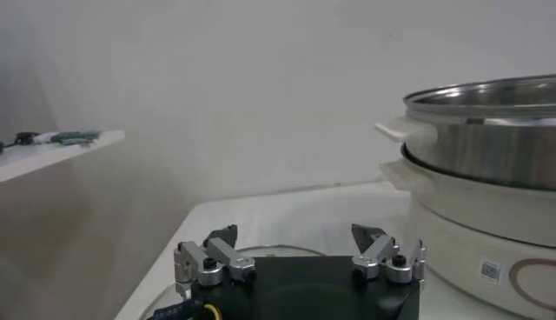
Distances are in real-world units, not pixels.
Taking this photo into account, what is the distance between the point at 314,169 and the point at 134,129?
0.438 meters

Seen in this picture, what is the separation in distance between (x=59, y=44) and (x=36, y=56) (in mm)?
62

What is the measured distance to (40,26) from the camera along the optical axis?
61.7cm

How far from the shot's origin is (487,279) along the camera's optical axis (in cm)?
29.6

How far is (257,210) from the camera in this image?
0.616m

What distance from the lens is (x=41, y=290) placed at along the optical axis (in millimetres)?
810

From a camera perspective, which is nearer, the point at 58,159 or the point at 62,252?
the point at 58,159

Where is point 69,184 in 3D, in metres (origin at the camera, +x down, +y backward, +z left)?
(0.056, -0.719, 0.538)

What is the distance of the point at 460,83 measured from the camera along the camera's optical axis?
2.033 feet

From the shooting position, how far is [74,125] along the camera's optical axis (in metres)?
0.676

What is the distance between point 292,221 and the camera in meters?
0.553

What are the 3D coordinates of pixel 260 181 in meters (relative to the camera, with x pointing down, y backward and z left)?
(0.045, -0.698, 0.050)

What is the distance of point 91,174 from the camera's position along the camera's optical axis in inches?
27.89

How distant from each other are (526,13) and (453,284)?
0.586 meters

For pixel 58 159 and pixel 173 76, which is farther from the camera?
pixel 173 76

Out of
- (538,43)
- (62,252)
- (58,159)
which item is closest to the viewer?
(58,159)

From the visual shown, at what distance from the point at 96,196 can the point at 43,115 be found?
228mm

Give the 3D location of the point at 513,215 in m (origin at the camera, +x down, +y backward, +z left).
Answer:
(0.049, -0.263, -0.217)

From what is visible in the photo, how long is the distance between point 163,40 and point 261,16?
22.0 cm

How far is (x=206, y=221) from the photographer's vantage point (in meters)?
0.600

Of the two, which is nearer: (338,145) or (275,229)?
(275,229)

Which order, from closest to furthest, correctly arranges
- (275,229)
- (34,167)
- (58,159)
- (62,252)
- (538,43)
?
(34,167) < (58,159) < (275,229) < (538,43) < (62,252)

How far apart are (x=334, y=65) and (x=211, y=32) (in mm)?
275
